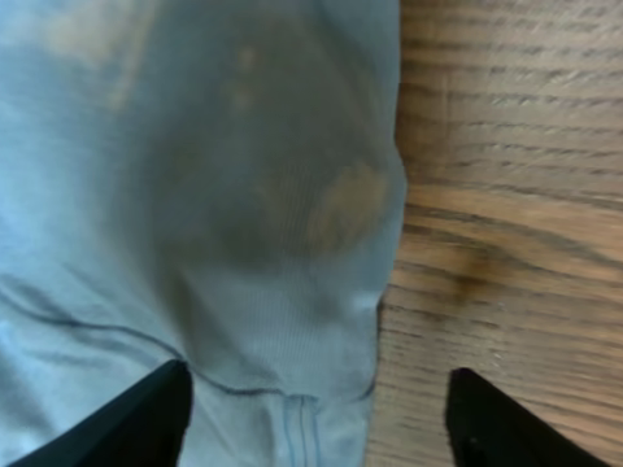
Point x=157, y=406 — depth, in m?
0.077 m
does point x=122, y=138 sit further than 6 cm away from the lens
yes
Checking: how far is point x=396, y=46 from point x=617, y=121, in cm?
4.8 cm
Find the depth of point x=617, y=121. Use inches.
3.3 in
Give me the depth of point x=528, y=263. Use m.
0.099 m
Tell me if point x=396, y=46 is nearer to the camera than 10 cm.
yes
